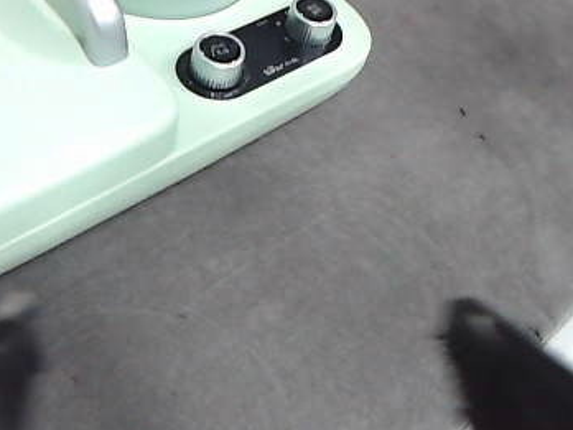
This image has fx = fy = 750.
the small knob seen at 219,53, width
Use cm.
About 3.3 cm
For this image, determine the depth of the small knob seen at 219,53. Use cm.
About 46.8 cm
